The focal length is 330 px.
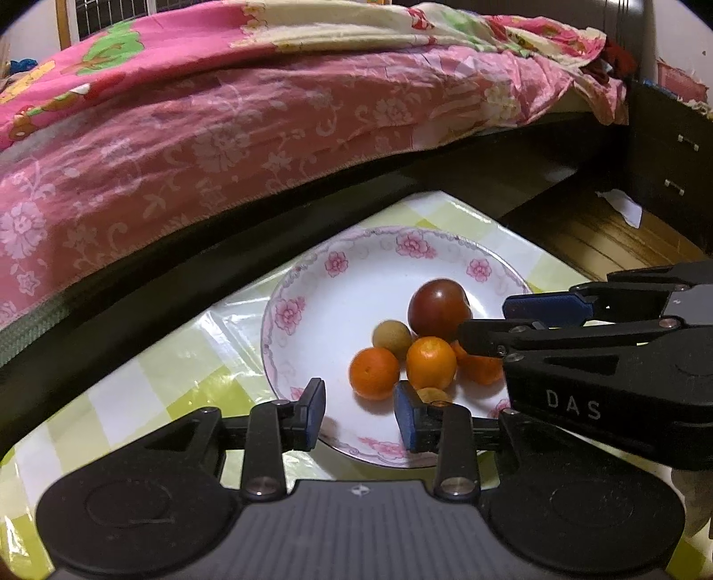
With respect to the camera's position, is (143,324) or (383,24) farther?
(383,24)

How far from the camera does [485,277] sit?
238mm

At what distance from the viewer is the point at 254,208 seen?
255mm

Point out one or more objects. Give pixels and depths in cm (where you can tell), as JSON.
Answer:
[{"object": "little tan fruit", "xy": [391, 336], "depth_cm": 20.3}, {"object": "dark red plum", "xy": [439, 308], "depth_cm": 19.8}, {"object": "brownish fruit", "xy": [431, 395]}, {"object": "small orange", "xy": [373, 372], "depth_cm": 18.5}, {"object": "flowered plate", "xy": [311, 285], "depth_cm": 24.1}]

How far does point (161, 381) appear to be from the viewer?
0.684 ft

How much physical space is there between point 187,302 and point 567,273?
33.1cm

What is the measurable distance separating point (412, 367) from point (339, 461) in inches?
2.76

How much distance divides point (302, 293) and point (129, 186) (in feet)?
0.492

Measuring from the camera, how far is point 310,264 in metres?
0.242

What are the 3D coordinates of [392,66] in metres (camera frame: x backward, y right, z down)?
(-0.262, 0.033, -0.239)

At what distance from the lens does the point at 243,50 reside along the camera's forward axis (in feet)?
0.634

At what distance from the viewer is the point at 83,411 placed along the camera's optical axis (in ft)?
0.605

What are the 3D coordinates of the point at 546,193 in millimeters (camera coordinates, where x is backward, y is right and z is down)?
(-919, 619, -380)

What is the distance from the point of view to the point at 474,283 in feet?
0.798

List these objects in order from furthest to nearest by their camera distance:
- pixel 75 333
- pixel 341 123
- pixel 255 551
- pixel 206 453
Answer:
pixel 341 123 > pixel 75 333 > pixel 206 453 > pixel 255 551

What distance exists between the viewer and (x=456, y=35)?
13.85 inches

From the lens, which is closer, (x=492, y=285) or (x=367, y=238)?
(x=492, y=285)

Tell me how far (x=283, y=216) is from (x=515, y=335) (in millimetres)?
204
